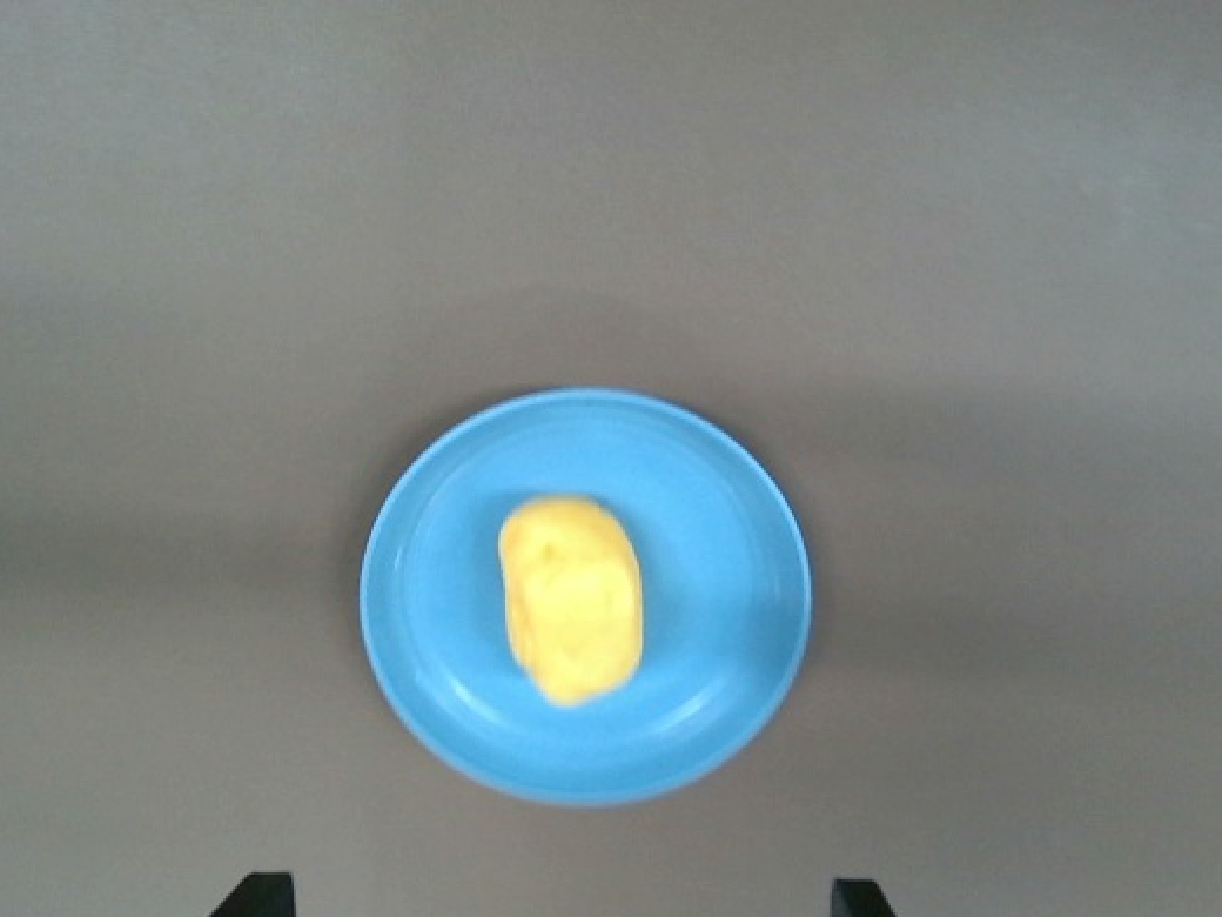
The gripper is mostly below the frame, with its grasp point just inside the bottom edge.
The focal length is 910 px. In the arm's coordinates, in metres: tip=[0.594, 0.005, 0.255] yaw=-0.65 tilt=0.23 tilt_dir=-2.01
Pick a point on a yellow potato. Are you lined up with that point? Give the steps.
Yellow potato: at (569, 565)
Going straight down, the gripper lands at: (571, 532)
Gap right in the image ≈ -0.002 m
Gap up in the image ≈ -0.011 m
Image right, in the arm's axes = (cos(yaw), sin(yaw)) = (cos(-0.65), sin(-0.65)) = (0.796, -0.605)
Image up, in the arm's axes = (-sin(yaw), cos(yaw)) = (0.605, 0.796)
Move = gap right · image right + gap up · image up = -0.002 · (0.796, -0.605) + (-0.011) · (0.605, 0.796) = (-0.008, -0.008) m
Goal = tip + move = (0.594, 0.005) + (-0.008, -0.008) = (0.586, -0.003) m
Distance to move = √((-0.008)² + (-0.008)²) = 0.011 m
Lined up (within 0.02 m)? 0.011 < 0.02, so yes
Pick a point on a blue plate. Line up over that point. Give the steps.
Blue plate: at (727, 586)
Going straight down, the gripper lands at: (571, 532)
Gap right in the image ≈ 0.069 m
Gap up in the image ≈ -0.036 m
Image right, in the arm's axes = (cos(yaw), sin(yaw)) = (cos(-0.65), sin(-0.65)) = (0.796, -0.605)
Image up, in the arm's axes = (-sin(yaw), cos(yaw)) = (0.605, 0.796)
Move = gap right · image right + gap up · image up = 0.069 · (0.796, -0.605) + (-0.036) · (0.605, 0.796) = (0.033, -0.070) m
Goal = tip + move = (0.594, 0.005) + (0.033, -0.070) = (0.627, -0.065) m
Distance to move = √(0.033² + (-0.070)²) = 0.077 m
Lined up to begin with (within 0.02 m)? 0.077 ≥ 0.02, so no
